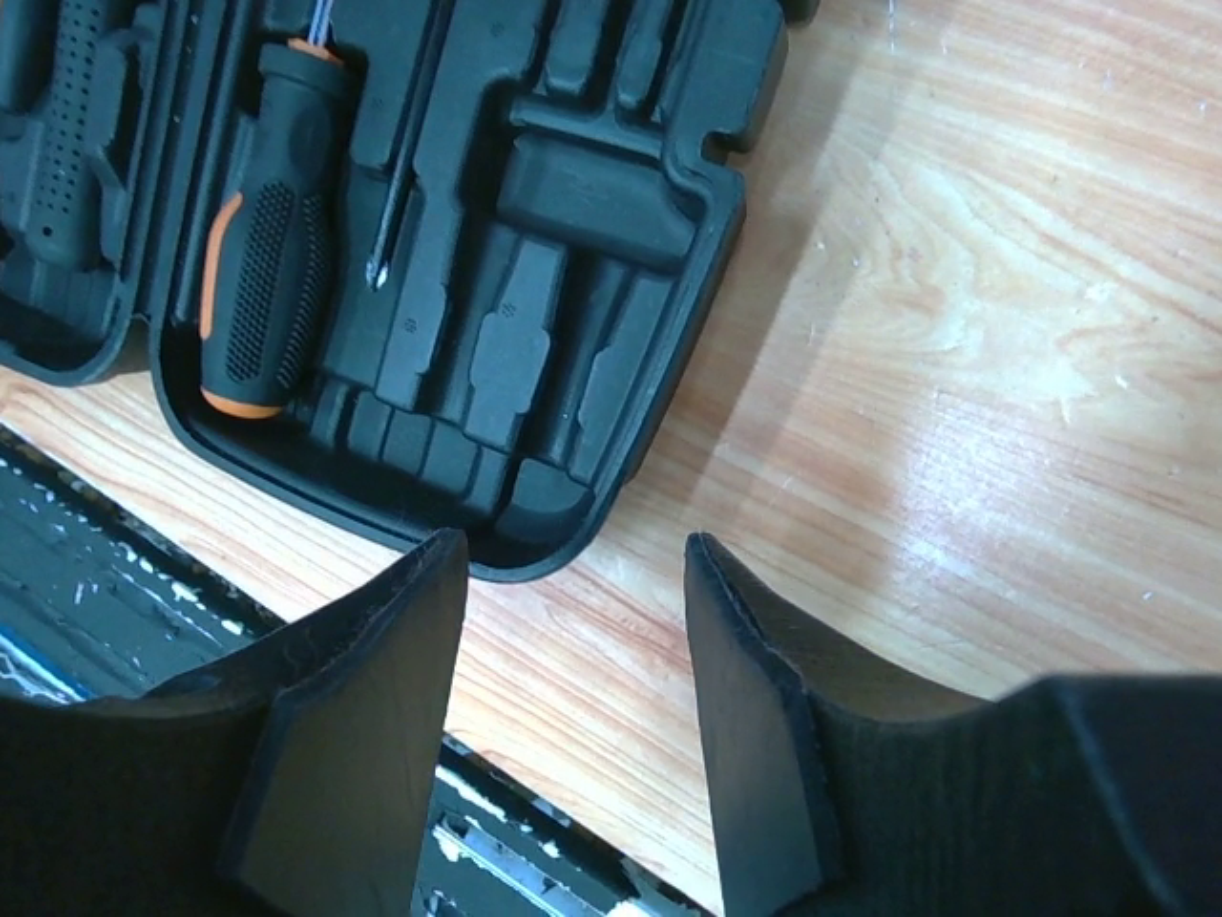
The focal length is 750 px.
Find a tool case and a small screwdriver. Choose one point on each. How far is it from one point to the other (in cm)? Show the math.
Tool case: at (541, 144), depth ≈ 18.4 cm
Small screwdriver: at (270, 266), depth ≈ 19.0 cm
Offset across the image ≈ 7.6 cm
Depth offset = 19.0 - 18.4 = 0.6 cm
Distance = √(offset across the image² + depth offset²) = √(7.6² + 0.6²) = 7.6 cm
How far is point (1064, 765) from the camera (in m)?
0.035
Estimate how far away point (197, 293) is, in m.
0.205
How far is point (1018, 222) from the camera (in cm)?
16.6
